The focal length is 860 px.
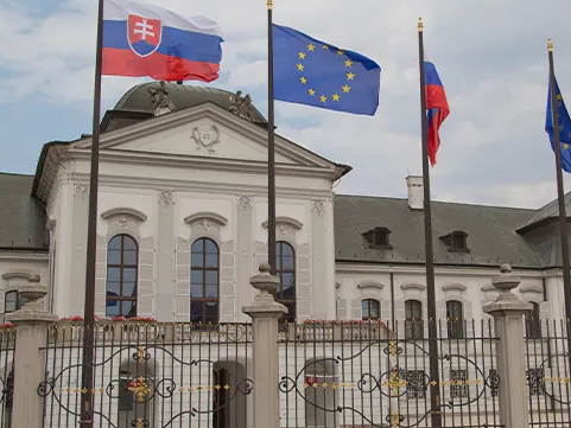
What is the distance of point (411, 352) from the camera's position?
29.3 m

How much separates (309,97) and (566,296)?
7.05m

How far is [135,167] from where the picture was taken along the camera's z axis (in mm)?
28249

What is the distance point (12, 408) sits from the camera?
11898mm

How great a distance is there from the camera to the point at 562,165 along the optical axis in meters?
20.2

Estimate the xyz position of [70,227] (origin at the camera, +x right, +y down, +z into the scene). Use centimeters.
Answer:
(-670, 41, 2711)

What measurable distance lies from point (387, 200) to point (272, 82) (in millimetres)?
23373

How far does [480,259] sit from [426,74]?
1985 centimetres

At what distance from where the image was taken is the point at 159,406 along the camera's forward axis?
2245 cm

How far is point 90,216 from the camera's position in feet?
54.1

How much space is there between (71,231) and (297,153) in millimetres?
8089

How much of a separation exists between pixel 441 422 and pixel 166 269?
15674mm

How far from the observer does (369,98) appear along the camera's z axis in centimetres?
1840

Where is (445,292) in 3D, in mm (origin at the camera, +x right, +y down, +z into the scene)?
(6780, 3314, 36109)

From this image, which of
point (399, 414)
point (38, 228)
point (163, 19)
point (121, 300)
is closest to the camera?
point (399, 414)

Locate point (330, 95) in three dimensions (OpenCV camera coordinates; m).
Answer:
(0.96, -2.53, 18.25)

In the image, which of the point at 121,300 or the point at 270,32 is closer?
the point at 270,32

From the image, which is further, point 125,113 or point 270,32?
point 125,113

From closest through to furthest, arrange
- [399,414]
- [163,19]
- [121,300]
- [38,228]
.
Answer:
[399,414] → [163,19] → [121,300] → [38,228]

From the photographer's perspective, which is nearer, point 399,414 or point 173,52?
point 399,414

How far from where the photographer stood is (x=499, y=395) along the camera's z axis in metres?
12.2

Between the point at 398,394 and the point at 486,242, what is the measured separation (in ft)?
91.6

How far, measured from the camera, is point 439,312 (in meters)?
35.7
